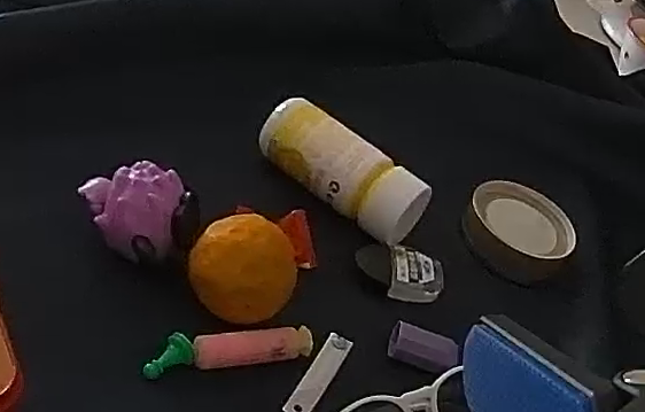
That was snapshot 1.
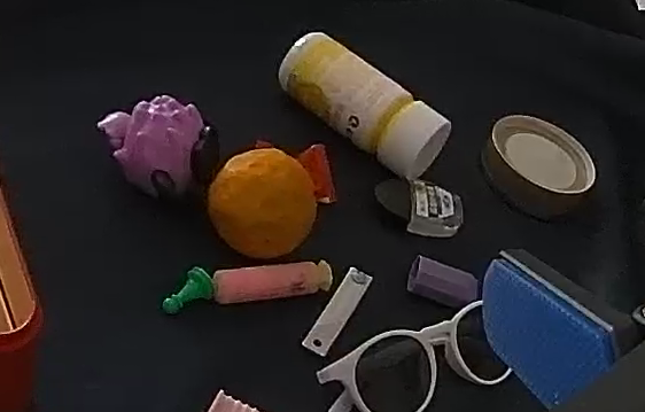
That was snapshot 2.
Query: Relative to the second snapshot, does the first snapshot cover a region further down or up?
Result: Up
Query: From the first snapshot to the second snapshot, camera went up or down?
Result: Down
